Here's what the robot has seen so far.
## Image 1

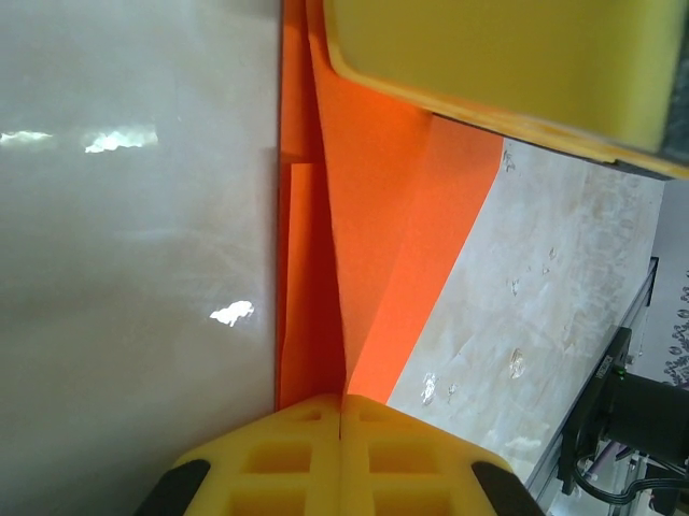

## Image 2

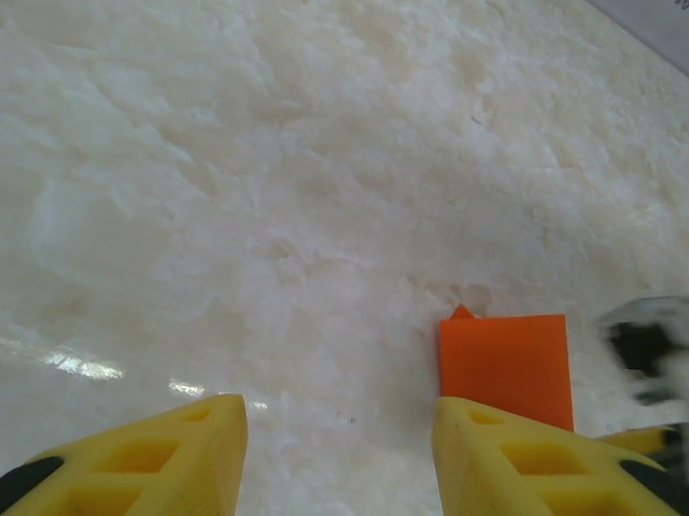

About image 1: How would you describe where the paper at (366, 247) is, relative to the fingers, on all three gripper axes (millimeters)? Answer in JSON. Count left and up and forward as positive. {"left_mm": -5, "up_mm": 35, "forward_mm": 13}
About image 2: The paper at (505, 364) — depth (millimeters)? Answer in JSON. {"result_mm": 244}
